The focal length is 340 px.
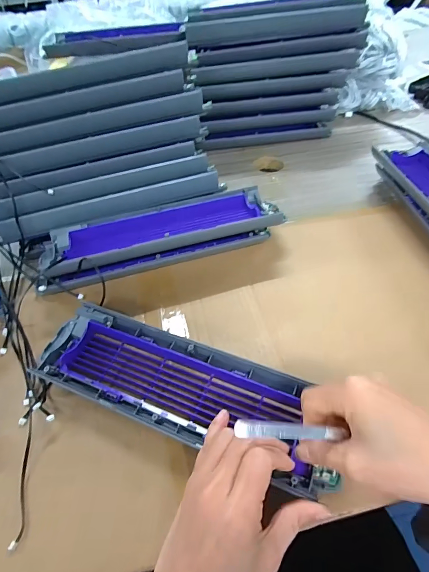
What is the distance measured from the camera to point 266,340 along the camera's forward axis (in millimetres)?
356

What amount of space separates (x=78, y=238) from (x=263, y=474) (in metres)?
0.324

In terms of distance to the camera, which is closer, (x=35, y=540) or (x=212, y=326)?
(x=35, y=540)

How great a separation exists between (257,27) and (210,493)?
0.626 m

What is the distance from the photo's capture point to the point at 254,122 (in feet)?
2.046

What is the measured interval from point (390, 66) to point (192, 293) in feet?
2.064

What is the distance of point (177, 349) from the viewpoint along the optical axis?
1.082 ft

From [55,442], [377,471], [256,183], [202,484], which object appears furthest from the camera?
[256,183]

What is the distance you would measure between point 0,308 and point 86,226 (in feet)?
0.447

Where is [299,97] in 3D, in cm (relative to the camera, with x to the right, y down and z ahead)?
(15.2, -33.9, 61.7)

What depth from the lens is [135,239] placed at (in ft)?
1.389

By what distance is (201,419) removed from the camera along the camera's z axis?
0.296 m

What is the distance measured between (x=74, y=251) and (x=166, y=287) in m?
0.114

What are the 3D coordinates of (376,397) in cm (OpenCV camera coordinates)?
(10.1, 6.9, 21.4)

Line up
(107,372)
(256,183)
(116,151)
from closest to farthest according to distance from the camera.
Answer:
(107,372) < (116,151) < (256,183)

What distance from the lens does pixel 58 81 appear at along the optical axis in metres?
0.384

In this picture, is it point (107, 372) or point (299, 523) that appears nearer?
point (299, 523)

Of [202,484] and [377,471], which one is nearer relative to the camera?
[377,471]

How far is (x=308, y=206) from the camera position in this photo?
0.526m

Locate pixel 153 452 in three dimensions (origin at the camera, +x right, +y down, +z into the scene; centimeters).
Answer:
(-5.1, 13.9, 28.7)

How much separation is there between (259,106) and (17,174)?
42.0 cm

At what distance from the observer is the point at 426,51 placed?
3.331ft

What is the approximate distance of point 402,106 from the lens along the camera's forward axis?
2.383 feet
